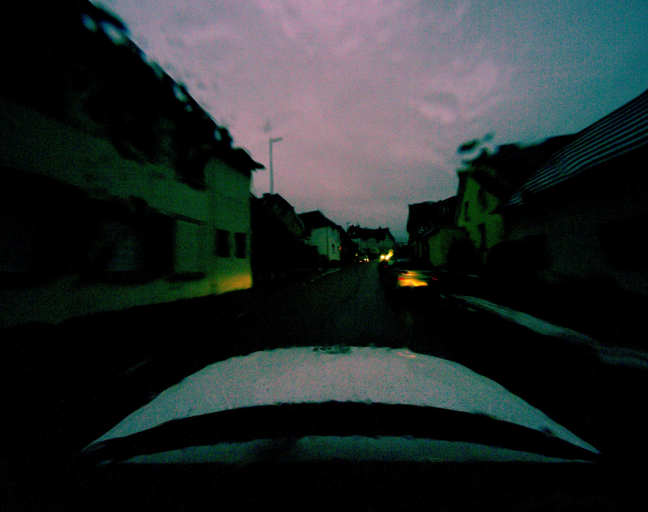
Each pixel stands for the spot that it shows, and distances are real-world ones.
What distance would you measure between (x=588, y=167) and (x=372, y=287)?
27.5ft

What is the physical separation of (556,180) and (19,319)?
492 inches

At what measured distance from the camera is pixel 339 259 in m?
39.3

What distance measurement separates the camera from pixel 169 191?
6.95 m

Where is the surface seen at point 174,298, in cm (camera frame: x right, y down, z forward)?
(-445, 125, 700)

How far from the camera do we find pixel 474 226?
17558 millimetres

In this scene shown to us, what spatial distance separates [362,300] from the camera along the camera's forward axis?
843 centimetres

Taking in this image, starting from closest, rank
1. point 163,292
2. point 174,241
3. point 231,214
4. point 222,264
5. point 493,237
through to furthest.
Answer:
point 163,292 < point 174,241 < point 222,264 < point 231,214 < point 493,237

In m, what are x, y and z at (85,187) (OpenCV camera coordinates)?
(-4.95, -1.34, 4.93)

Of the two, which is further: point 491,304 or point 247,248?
point 247,248

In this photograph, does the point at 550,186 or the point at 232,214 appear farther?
the point at 232,214

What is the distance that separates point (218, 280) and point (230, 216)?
2660 millimetres

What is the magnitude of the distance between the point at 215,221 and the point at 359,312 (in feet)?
19.8

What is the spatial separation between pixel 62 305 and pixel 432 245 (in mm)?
24397

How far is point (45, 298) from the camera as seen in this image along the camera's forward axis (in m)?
4.28

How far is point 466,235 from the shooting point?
64.6ft

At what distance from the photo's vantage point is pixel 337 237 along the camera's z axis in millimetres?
38552

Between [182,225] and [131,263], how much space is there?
6.08 feet

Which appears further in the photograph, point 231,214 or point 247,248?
point 247,248

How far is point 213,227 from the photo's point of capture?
874 centimetres

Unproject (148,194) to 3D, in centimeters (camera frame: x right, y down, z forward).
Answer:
(-467, -153, 630)

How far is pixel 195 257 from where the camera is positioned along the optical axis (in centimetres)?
791

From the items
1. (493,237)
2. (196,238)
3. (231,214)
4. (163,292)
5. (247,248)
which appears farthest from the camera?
(493,237)
